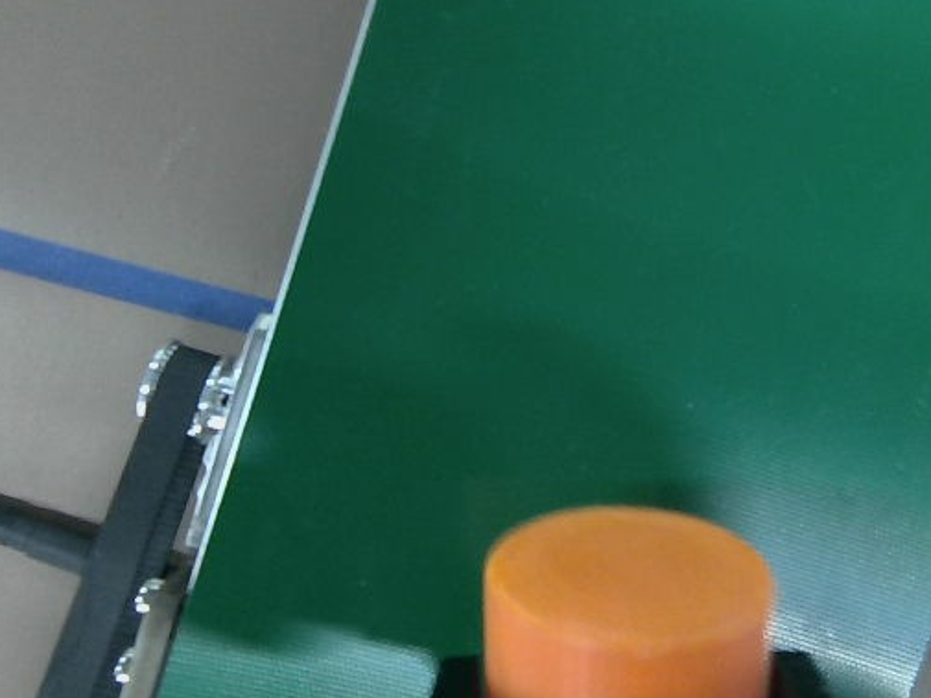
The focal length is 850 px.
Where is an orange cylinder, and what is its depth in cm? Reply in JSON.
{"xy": [629, 663], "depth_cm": 12.8}
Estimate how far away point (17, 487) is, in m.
0.227
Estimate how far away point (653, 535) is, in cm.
15.8
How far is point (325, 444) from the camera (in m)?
0.165
